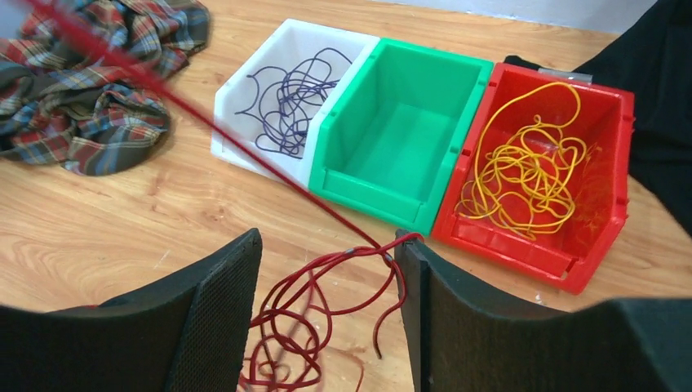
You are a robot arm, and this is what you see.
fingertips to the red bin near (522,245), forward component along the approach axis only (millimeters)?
Approx. 65 mm

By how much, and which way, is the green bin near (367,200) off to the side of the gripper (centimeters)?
2.8 cm to the right

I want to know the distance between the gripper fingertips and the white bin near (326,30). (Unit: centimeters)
Approx. 32.0 cm

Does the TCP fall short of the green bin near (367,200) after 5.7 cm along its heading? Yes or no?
Yes

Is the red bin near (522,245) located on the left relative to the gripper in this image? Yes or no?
No

